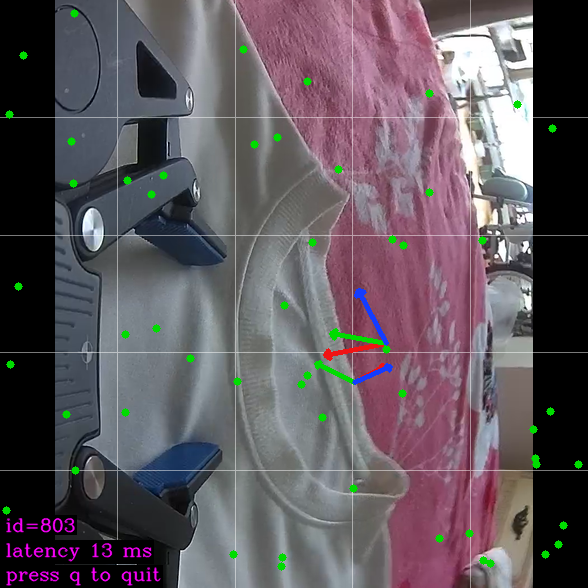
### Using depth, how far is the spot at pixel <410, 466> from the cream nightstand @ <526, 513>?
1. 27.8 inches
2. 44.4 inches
2

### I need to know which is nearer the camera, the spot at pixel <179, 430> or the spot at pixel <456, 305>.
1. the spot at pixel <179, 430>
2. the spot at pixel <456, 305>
1

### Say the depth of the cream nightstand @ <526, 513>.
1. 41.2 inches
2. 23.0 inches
1

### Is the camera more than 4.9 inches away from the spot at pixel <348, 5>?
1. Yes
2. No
1

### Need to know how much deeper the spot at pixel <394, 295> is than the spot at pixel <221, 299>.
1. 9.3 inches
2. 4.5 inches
2

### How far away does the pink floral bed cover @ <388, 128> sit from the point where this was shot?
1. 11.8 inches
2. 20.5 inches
1

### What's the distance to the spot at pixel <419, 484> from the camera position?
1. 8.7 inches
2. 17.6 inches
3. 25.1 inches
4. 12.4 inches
4

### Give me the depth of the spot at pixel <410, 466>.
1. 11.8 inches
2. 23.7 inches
1

